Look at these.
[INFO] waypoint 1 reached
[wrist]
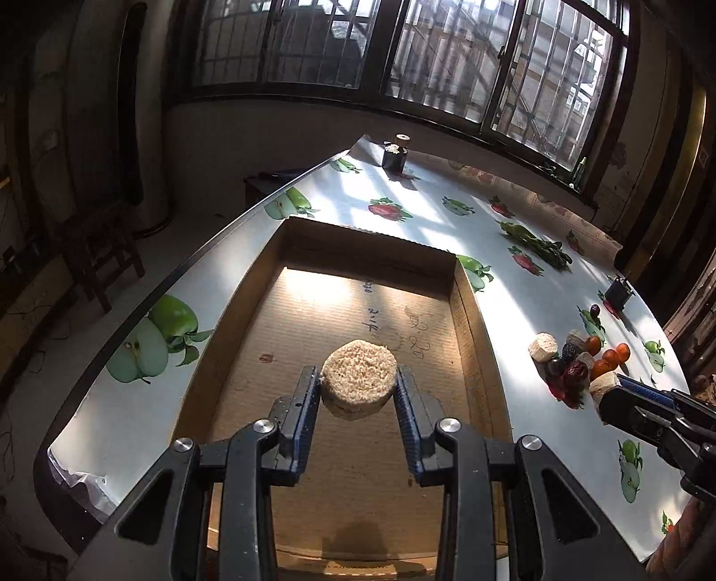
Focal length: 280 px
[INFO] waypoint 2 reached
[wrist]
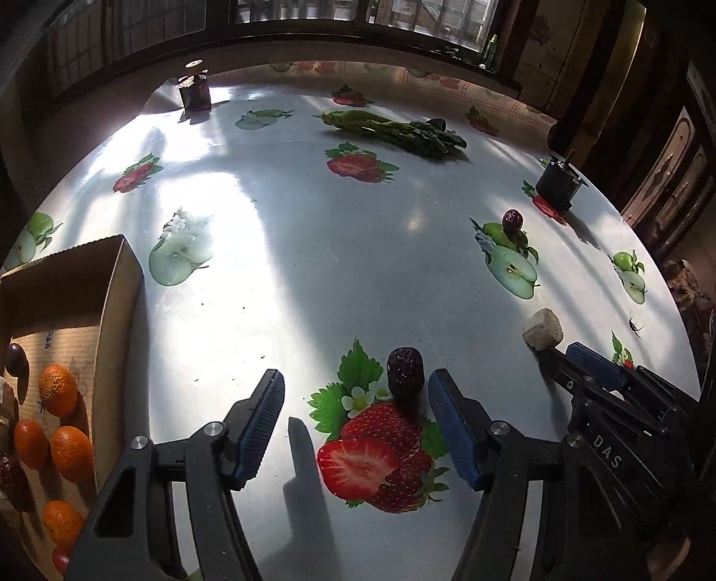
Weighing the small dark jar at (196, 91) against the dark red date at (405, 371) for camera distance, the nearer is the dark red date.
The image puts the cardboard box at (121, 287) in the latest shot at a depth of twelve centimetres.
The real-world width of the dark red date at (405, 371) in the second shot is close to two centimetres.
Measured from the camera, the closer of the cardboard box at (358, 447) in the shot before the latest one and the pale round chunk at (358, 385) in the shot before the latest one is the pale round chunk.
